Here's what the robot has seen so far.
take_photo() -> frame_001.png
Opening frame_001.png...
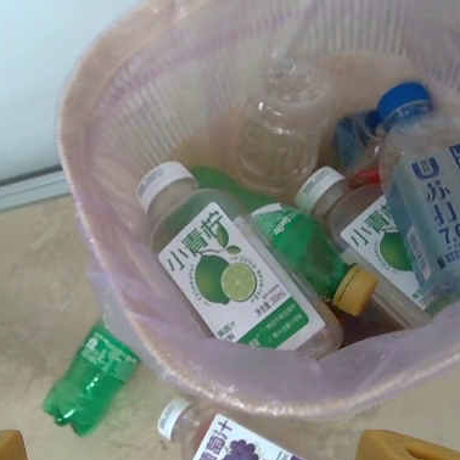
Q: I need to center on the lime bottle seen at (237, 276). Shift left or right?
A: right
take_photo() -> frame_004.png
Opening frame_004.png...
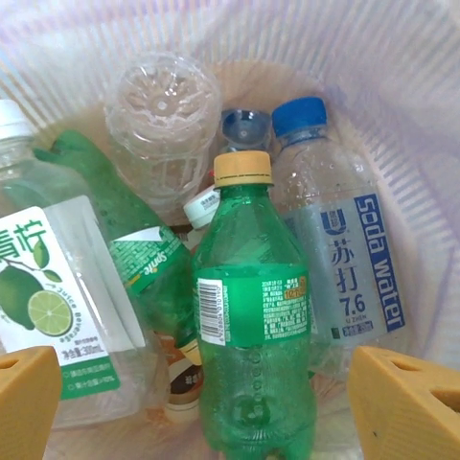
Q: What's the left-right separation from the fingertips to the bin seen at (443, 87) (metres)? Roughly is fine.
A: 0.10 to the right
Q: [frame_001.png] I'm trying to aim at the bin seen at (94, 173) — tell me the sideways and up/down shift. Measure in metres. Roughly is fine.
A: 0.06 to the left; 0.00 up
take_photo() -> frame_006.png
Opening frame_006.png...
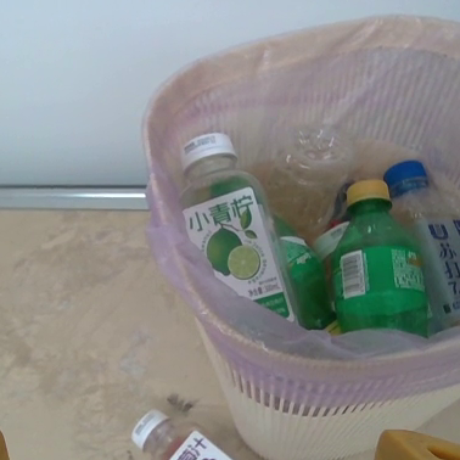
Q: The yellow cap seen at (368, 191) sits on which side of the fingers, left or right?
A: right
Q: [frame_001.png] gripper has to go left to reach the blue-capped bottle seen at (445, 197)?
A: No
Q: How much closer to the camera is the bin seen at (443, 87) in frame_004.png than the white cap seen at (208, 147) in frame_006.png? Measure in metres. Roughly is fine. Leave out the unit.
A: 0.19
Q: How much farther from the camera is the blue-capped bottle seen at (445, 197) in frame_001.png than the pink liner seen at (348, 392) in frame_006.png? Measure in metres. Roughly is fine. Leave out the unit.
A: 0.04
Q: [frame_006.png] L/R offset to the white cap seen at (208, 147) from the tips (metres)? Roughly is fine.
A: 0.01 to the right
